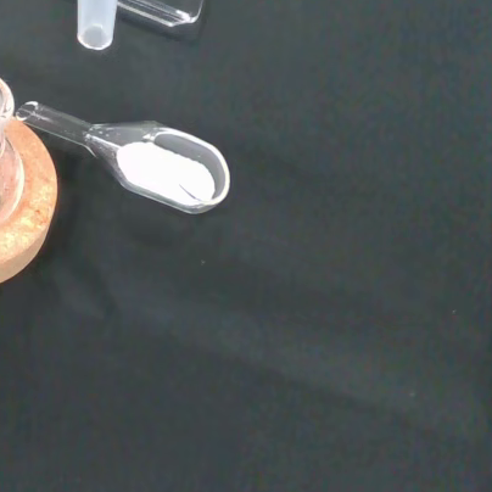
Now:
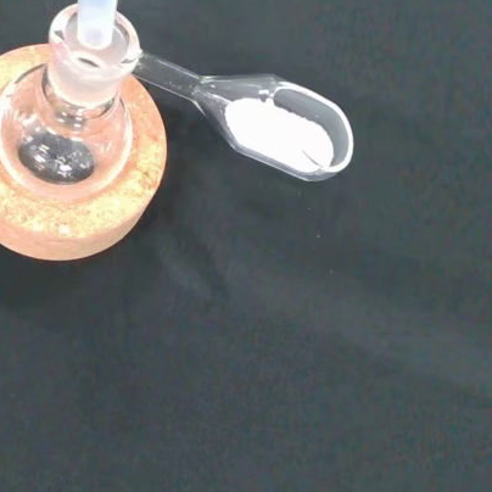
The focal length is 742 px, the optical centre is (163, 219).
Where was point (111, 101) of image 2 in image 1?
out of view
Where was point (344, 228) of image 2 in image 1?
[224, 254]
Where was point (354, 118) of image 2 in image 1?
[235, 158]
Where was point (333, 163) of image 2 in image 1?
[213, 197]
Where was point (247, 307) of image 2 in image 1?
[136, 326]
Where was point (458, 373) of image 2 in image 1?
[326, 378]
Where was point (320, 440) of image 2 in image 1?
[201, 441]
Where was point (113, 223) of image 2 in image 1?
[8, 255]
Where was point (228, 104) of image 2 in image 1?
[118, 148]
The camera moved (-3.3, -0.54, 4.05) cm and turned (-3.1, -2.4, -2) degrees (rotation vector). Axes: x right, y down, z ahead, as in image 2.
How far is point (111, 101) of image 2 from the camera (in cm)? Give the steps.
Same point in image 1: out of view, so can't triangulate
Depth by eye ≈ 23.5 cm
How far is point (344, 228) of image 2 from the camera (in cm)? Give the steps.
Same point in image 1: (224, 254)
Lens distortion: small
With the camera's turn undone = (224, 254) rotated by (3.1, 2.4, 2) degrees = (255, 217)
Disparity in x = 255 - 344 = -89 px
Pixels from centre = 255 - 163 = 92 px
Depth = (focal length * move right - pixels from centre * move ahead) / disparity = (742 * (-3.3) - 92 * 4.05) / (-89) = (-2448.6 - 372.6) / (-89) = -2821.2 / (-89) = 31.7 cm
